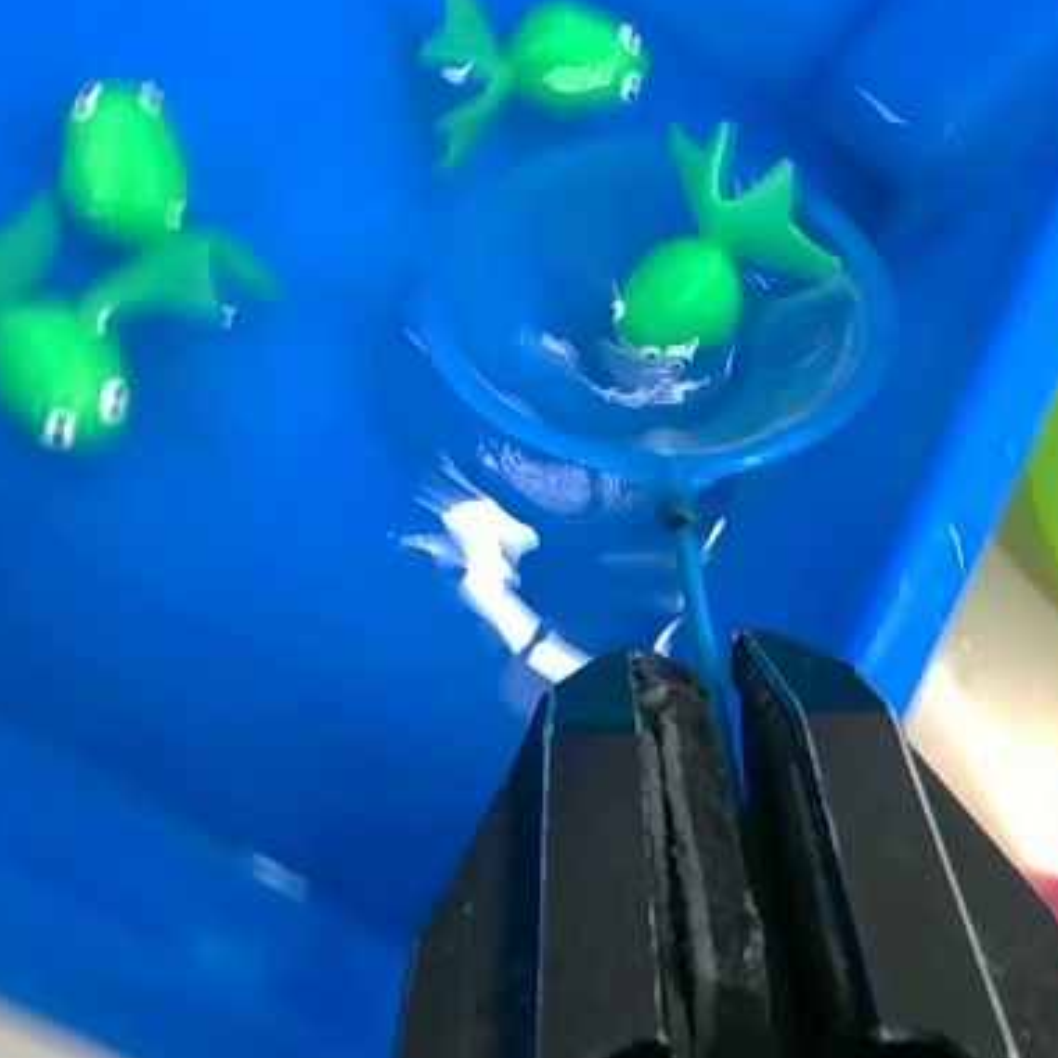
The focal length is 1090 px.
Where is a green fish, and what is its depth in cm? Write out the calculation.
Location: (697, 285)
Edge pixels: (627, 281), (794, 175)
Size in the image = √((794 − 627)² + (281 − 175)²) = 198 px
True size ≈ 3.2 cm
Depth = focal length × true size ÷ size in the image = 1090 × 3.2 ÷ 198 = 17.6 cm
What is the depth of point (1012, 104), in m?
0.181
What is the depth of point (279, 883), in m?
0.158
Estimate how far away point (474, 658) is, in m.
0.172
